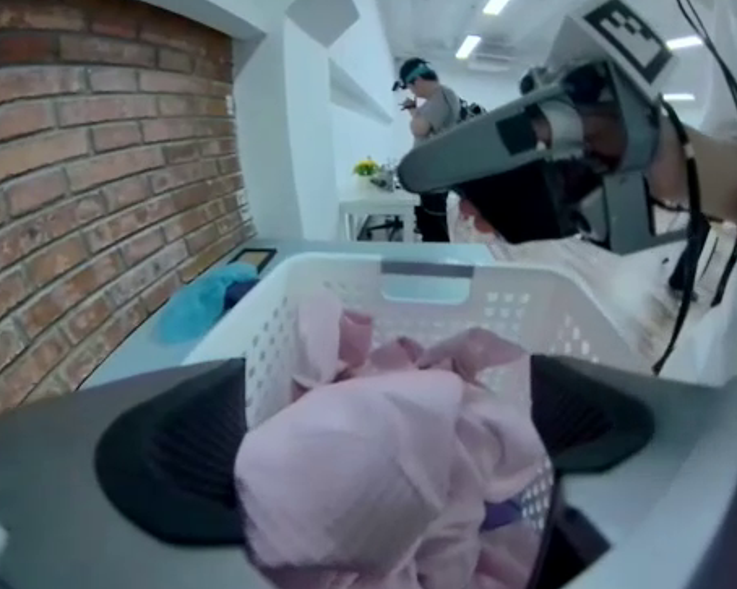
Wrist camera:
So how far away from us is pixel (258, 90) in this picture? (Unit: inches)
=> It's roughly 22.2 in from the lens.
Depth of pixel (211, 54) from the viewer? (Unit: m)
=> It's about 0.427 m away.
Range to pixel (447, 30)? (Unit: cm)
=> Its depth is about 242.9 cm.
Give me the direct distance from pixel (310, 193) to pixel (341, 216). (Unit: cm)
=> Straight line: 39.4 cm.
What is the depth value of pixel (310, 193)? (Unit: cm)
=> I'd say 85.5 cm.
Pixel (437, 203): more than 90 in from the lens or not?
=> no
